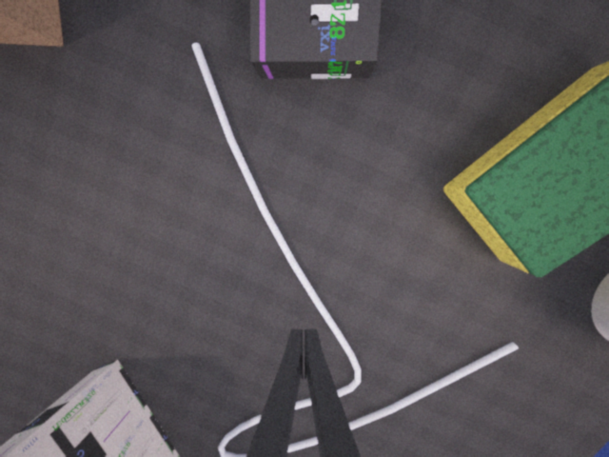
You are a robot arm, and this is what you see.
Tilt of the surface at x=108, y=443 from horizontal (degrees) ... 90
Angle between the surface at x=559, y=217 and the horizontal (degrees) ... 0
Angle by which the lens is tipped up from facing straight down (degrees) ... 12
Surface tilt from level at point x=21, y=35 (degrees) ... 90
